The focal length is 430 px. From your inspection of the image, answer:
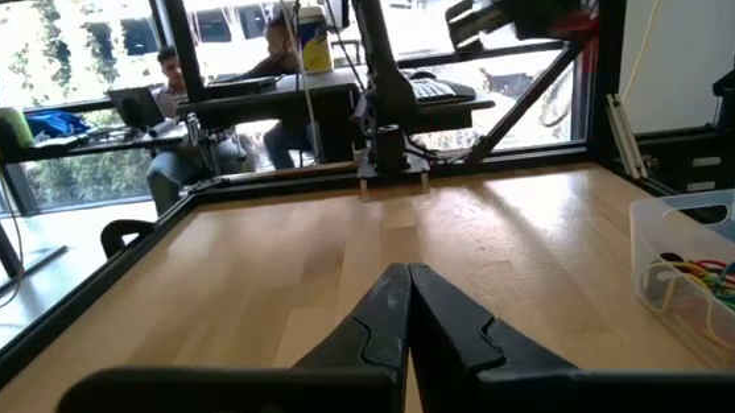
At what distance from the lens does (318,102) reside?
3.381 feet

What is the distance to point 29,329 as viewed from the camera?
1.379 ft

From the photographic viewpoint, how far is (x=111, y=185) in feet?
11.161

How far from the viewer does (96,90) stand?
2.860 metres

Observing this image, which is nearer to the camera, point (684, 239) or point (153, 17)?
point (684, 239)

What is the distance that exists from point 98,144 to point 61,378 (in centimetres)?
173.6

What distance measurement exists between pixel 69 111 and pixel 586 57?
2.969 meters

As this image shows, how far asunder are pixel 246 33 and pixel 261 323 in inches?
101.10

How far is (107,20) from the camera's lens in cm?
271.0

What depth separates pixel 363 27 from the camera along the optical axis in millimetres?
694

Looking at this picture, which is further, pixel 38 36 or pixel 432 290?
pixel 38 36

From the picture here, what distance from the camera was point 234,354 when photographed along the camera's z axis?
0.376 m

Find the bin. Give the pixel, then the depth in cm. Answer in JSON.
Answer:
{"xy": [684, 218], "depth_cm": 44.6}

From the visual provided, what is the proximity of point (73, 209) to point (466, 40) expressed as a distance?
403.5 cm

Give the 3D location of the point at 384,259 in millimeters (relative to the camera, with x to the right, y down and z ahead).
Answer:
(21, 62, 503)

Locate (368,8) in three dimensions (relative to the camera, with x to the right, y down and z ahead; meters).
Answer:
(0.003, -0.318, 0.686)

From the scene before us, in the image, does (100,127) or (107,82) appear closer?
(100,127)

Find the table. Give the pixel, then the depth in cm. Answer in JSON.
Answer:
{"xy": [301, 257], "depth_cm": 53.4}

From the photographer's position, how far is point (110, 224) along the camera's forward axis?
24.66 inches
